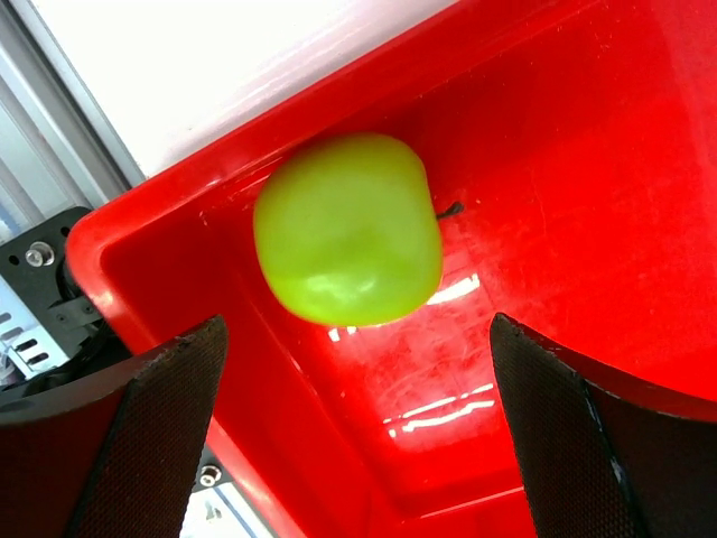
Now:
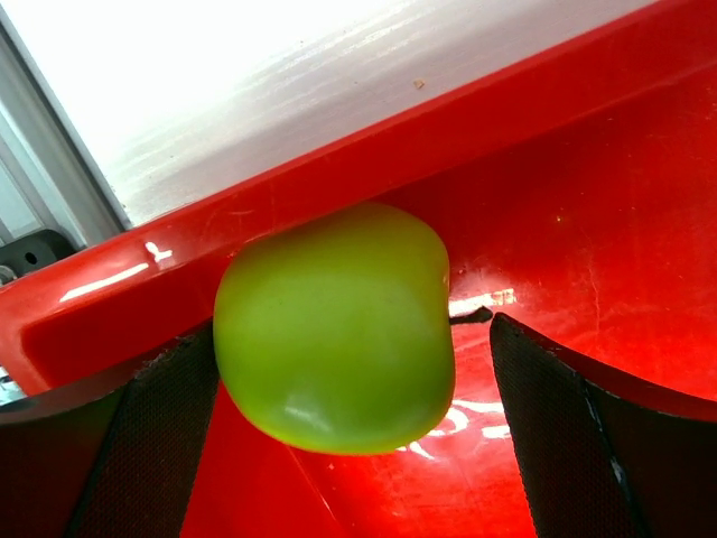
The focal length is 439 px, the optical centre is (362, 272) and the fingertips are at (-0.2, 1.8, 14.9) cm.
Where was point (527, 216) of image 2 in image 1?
[481, 135]
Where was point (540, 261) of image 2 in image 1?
[496, 172]
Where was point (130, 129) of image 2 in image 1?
[155, 110]
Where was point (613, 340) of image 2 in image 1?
[558, 240]
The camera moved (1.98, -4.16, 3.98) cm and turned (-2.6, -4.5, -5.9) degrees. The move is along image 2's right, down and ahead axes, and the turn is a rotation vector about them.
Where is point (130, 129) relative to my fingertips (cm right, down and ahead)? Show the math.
Match in image 1: (155, 110)
Lens distortion: small
Corrected for the turn = (155, 110) rotated by (2.6, 4.5, 5.9) degrees = (211, 74)
Disparity in x = 211 - 130 = 81 px
Pixels from centre = 211 - 362 = -151 px
Depth = (focal length * move right - pixels from centre * move ahead) / disparity = (439 * 1.98 - (-151) * 3.98) / 81 = (869.22 - (-600.98)) / 81 = 1470.2 / 81 = 18.2 cm
Right of the camera: about -9.8 cm
Down from the camera: about -6.0 cm
Offset = (right, down, depth) - fingertips = (-9.8, -6.0, 18.2) - (-0.2, 1.8, 14.9) = (-9.6, -7.8, 3.3) cm
Between the fingers? no
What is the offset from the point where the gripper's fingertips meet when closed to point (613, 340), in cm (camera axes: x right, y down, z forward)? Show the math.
Match in image 1: (558, 240)
Lens distortion: small
Corrected for the turn = (558, 240) rotated by (2.6, 4.5, 5.9) degrees = (605, 241)
Disparity in y = 241 - 340 = -99 px
Pixels from centre = 241 - 272 = -31 px
Depth = (focal length * move down - pixels from centre * move ahead) / disparity = (439 * (-4.16) - (-31) * 3.98) / (-99) = (-1826.24 - (-123.38)) / (-99) = -1702.86 / (-99) = 17.2 cm
Right of the camera = (x - centre x) * depth / focal length = (613 - 362) * 17.2 / 439 = 9.8 cm
Down from the camera = (y - centre y) * depth / focal length = (340 - 272) * 17.2 / 439 = 2.7 cm
Offset = (right, down, depth) - fingertips = (9.8, 2.7, 17.2) - (-0.2, 1.8, 14.9) = (10.0, 0.9, 2.3) cm
Between the fingers? no
